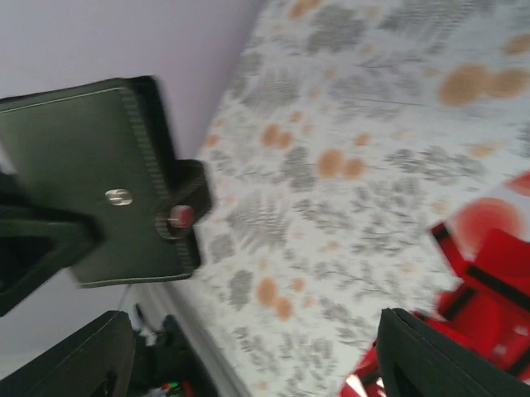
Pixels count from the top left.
Question: How far away along the pointing direction is the card holder seen at column 86, row 178 from the gripper fingertips in m?
Answer: 0.077

Question: Across and up/down, how far is the card holder seen at column 86, row 178 from where the TCP is pointing in m? Positive means right and up.
Answer: (-0.079, 0.012)

